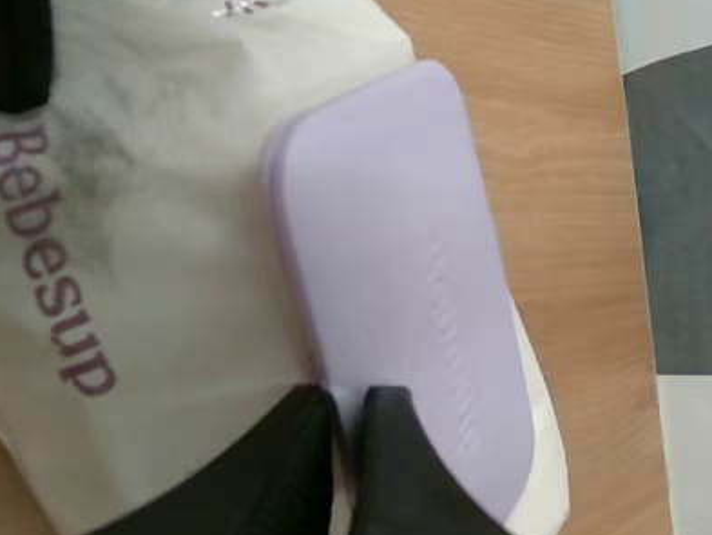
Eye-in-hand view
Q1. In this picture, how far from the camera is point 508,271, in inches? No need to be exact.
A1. Estimated at 11 inches.

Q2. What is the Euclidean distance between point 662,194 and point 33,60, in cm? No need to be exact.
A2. Just about 31 centimetres.

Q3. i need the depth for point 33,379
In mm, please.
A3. I'd say 126 millimetres.

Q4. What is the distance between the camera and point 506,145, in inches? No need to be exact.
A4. 12 inches.

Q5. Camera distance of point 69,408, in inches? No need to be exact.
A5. Looks like 5 inches.

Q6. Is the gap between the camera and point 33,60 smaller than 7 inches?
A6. Yes

